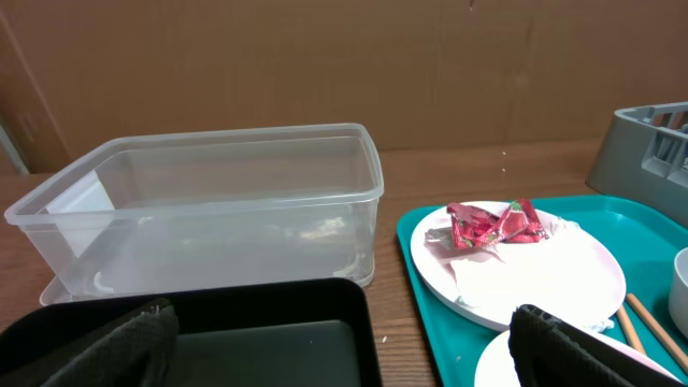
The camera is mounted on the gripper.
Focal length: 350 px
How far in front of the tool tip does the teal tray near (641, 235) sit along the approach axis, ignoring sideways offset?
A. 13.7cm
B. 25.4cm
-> B. 25.4cm
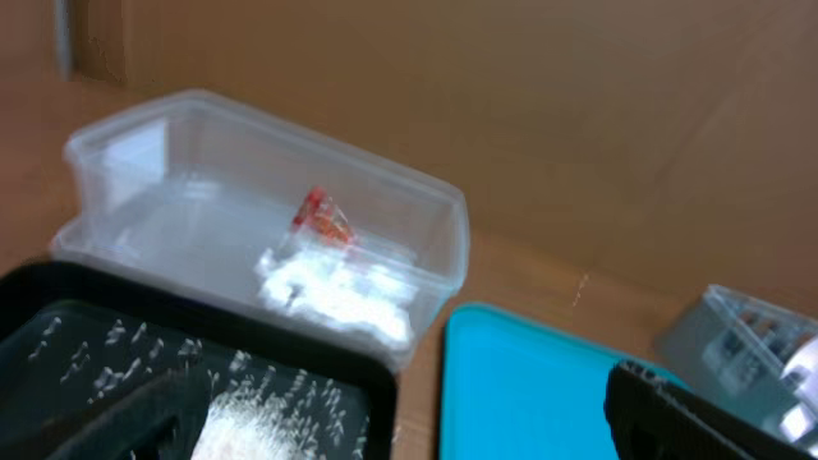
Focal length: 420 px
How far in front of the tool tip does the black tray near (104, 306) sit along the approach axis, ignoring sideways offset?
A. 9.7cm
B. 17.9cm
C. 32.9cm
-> B. 17.9cm
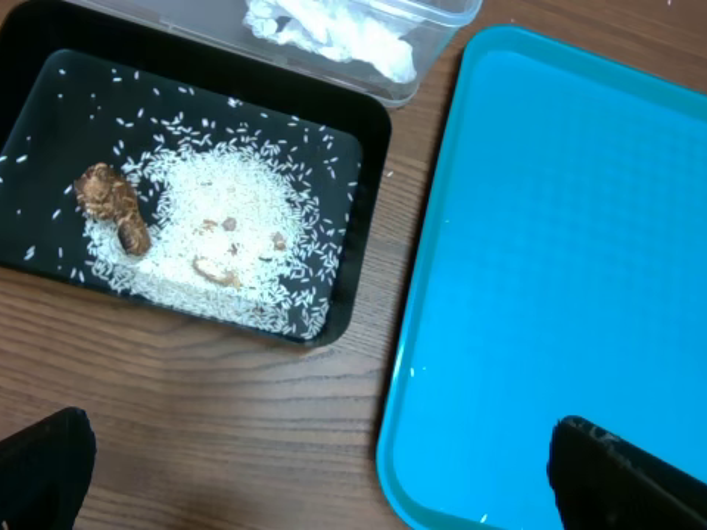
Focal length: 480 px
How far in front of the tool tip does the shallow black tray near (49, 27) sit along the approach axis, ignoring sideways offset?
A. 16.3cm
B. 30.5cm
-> B. 30.5cm
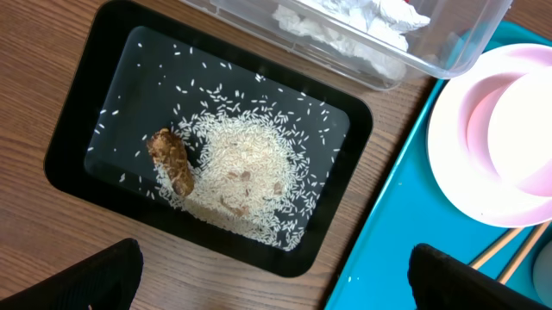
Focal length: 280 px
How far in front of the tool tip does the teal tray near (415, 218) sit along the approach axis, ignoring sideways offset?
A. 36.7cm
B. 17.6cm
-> B. 17.6cm
